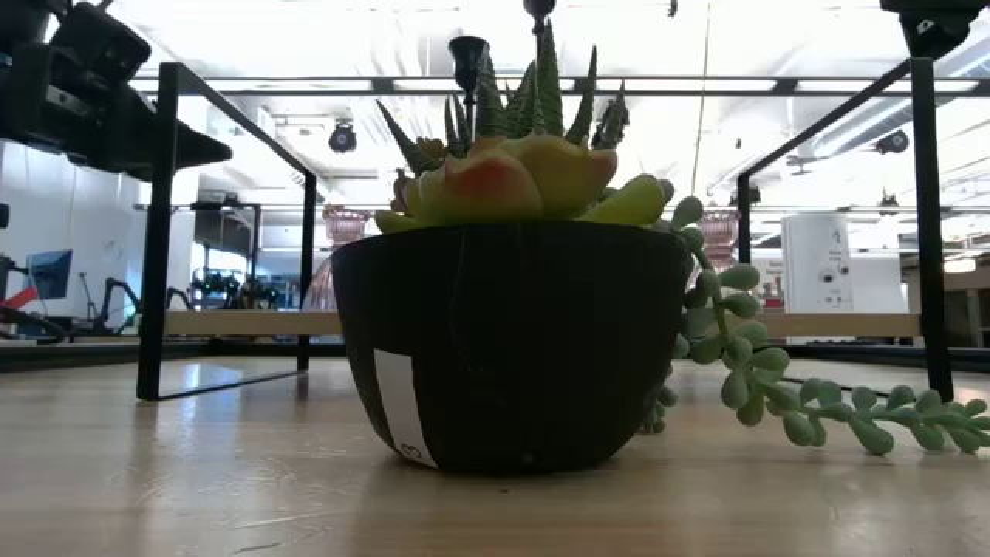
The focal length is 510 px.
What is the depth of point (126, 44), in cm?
39.5
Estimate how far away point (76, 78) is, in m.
0.365
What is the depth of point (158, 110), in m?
0.410
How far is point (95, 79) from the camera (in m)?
0.387
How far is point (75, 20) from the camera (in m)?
0.368
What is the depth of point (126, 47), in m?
0.397
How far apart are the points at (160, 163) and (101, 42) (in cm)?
9.2
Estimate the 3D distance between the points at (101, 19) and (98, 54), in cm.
2.5
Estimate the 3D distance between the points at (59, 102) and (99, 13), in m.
0.093
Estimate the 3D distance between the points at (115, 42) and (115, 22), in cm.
1.5
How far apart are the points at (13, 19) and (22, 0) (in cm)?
1.6
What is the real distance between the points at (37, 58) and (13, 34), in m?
0.120
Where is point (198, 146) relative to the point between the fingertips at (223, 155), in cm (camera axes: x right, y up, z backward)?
-1.3, 0.4, 1.2
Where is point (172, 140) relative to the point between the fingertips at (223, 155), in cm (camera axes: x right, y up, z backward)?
-2.9, 0.7, 1.9
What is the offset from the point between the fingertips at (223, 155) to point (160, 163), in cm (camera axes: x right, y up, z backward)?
-3.8, -1.1, 2.1
